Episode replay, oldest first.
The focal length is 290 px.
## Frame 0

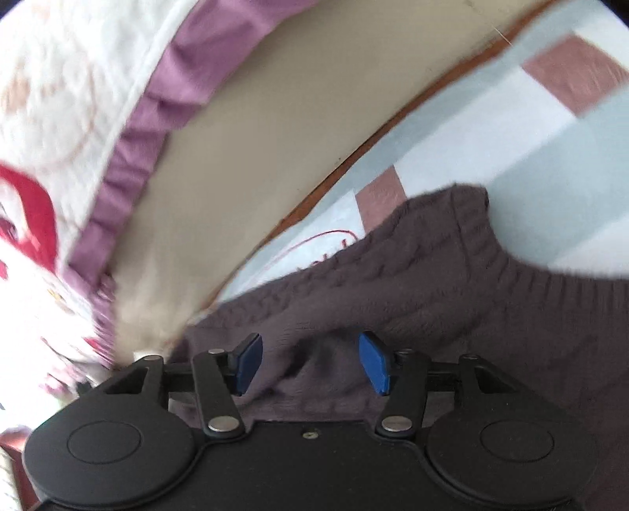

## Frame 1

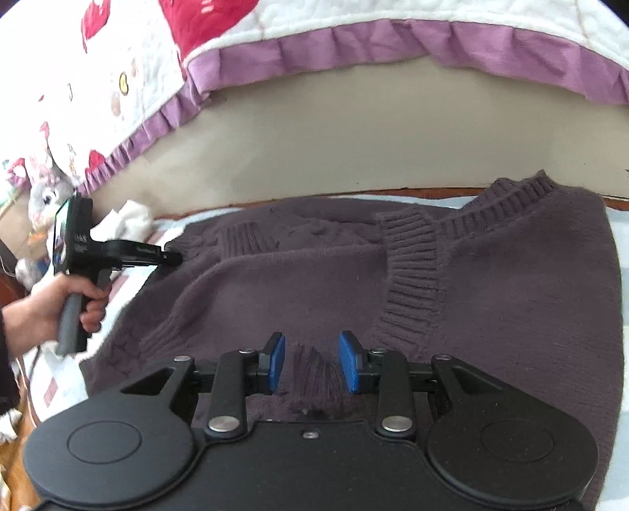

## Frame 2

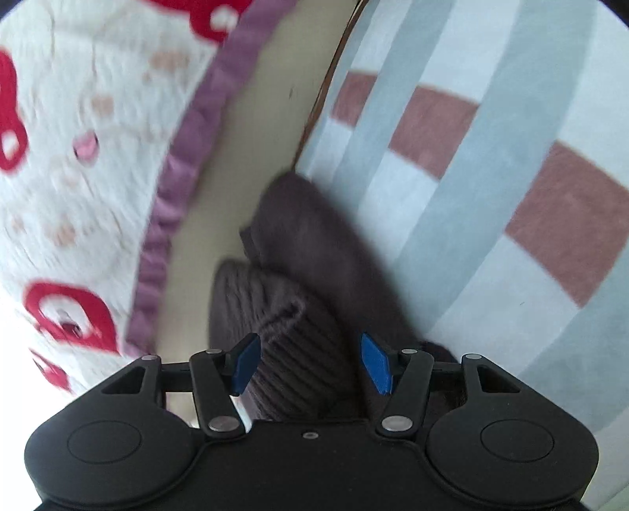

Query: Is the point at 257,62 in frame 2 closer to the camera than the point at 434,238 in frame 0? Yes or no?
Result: no
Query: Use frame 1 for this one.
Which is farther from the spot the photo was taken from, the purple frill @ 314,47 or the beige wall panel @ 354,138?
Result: the beige wall panel
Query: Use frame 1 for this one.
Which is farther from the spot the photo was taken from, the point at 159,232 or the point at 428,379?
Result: the point at 159,232
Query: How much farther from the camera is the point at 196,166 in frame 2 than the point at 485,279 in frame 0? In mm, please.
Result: 206 mm
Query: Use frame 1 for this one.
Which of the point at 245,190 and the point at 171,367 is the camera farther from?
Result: the point at 245,190
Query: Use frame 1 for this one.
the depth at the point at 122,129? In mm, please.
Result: approximately 425 mm
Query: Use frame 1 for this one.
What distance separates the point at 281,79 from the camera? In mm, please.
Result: approximately 286 mm
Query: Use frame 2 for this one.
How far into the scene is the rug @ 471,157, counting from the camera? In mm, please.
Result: approximately 160 mm
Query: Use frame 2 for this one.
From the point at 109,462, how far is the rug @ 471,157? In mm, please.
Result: approximately 222 mm
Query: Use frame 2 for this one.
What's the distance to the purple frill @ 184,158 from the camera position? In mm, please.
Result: approximately 308 mm
